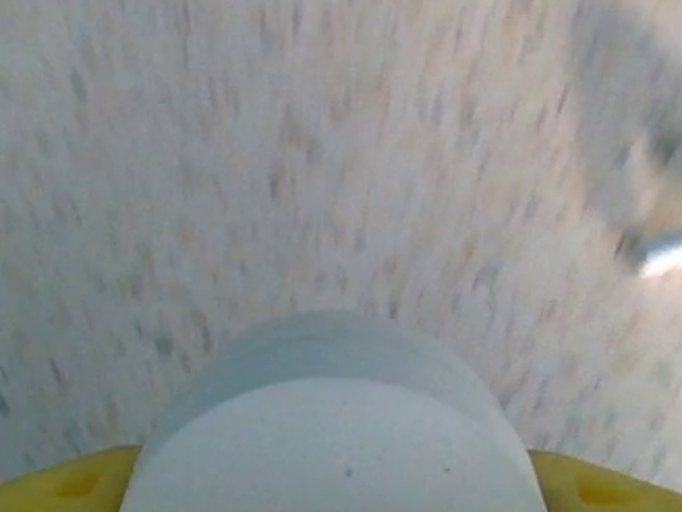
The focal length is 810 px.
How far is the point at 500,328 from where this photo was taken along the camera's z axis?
178 millimetres

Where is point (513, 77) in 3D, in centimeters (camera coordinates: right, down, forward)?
(3.9, -4.0, 18.1)

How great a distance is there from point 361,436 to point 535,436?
0.389ft

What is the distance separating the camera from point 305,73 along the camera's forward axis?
18.3 centimetres

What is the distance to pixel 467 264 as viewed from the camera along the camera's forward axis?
179mm

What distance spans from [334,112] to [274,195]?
23 mm

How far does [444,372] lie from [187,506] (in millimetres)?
25

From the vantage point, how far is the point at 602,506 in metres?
0.075

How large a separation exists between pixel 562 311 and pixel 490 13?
0.226 ft

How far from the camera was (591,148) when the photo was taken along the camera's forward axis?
0.588ft

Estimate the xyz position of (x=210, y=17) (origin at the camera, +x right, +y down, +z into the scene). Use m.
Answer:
(-0.030, -0.056, 0.184)

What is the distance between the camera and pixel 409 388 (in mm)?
69

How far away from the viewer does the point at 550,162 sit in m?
0.179

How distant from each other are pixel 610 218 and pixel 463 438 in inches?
4.83

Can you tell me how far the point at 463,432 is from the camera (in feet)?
0.224

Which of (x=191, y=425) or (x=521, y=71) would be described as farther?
(x=521, y=71)

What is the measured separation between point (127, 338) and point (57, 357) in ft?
0.055

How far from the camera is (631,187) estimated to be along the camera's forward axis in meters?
0.178

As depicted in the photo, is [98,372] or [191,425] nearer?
[191,425]

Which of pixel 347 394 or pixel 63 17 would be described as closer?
pixel 347 394

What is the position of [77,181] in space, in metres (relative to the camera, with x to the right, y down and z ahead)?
(-0.061, -0.017, 0.183)
